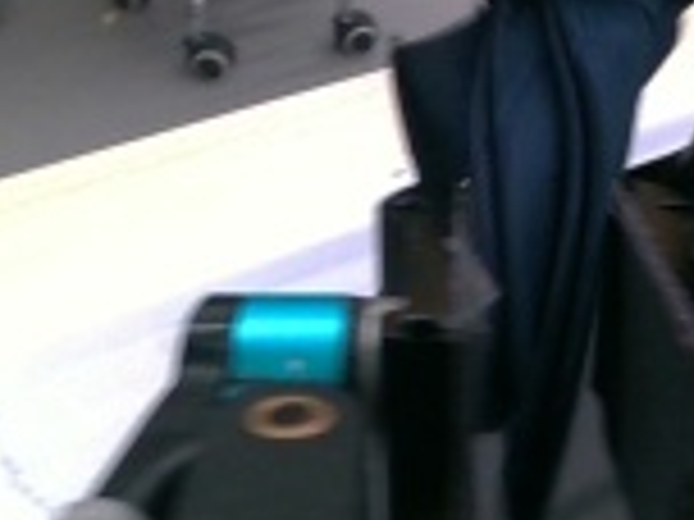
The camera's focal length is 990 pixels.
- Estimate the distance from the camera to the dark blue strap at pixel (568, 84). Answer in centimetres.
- Approx. 9.6 cm.
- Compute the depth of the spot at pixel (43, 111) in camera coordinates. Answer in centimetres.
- Approx. 133.1 cm.
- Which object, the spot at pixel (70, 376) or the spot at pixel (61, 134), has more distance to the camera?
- The spot at pixel (61, 134).
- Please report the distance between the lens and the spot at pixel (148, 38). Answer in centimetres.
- Approx. 145.1 cm.
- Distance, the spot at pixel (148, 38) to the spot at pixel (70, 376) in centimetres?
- Approx. 125.2 cm.
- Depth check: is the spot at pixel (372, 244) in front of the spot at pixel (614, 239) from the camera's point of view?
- Nope.
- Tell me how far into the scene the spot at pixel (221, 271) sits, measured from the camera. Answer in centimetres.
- Approx. 29.6 cm.
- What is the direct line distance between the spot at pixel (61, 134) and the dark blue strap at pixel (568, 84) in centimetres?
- Approx. 127.3 cm.
